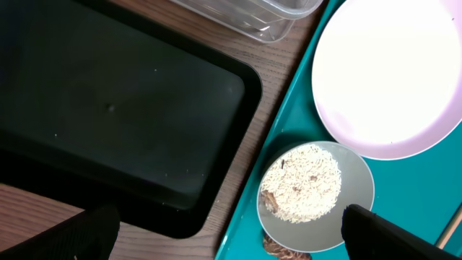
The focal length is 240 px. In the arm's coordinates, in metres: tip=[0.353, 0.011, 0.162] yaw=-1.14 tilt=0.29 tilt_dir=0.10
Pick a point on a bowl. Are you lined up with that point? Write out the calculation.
Bowl: at (310, 237)
Spot straight below the gripper: (216, 134)
Offset right in the picture ~ 0.102 m
Offset up in the picture ~ -0.109 m
Picture right, in the arm's axes = (cos(yaw), sin(yaw)) = (cos(-1.14), sin(-1.14)) = (0.418, -0.909)
Picture up, in the arm's axes = (-sin(yaw), cos(yaw)) = (0.909, 0.418)
Move = offset right * picture right + offset up * picture up = 0.102 * (0.418, -0.909) + (-0.109) * (0.909, 0.418) = (-0.056, -0.138) m
Target = tip + move = (0.353, 0.011) + (-0.056, -0.138) = (0.297, -0.127) m
Distance to move = sqrt((-0.056)**2 + (-0.138)**2) = 0.149 m
Lined up (within 0.02 m)? 0.149 >= 0.02, so no
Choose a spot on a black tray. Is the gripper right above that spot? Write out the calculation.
Black tray: at (102, 146)
Spot straight below the gripper: (216, 134)
Offset right in the picture ~ -0.122 m
Offset up in the picture ~ -0.012 m
Picture right, in the arm's axes = (cos(yaw), sin(yaw)) = (cos(-1.14), sin(-1.14)) = (0.418, -0.909)
Picture up, in the arm's axes = (-sin(yaw), cos(yaw)) = (0.909, 0.418)
Move = offset right * picture right + offset up * picture up = -0.122 * (0.418, -0.909) + (-0.012) * (0.909, 0.418) = (-0.062, 0.106) m
Target = tip + move = (0.353, 0.011) + (-0.062, 0.106) = (0.291, 0.117) m
Distance to move = sqrt((-0.062)**2 + 0.106**2) = 0.123 m
Lined up (within 0.02 m)? 0.123 >= 0.02, so no
